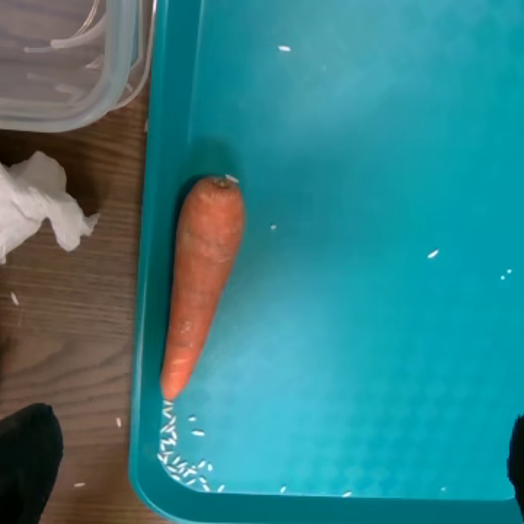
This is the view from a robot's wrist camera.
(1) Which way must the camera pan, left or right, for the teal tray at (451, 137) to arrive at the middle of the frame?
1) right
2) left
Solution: 1
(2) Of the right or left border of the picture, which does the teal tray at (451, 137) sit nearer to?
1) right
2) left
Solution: 1
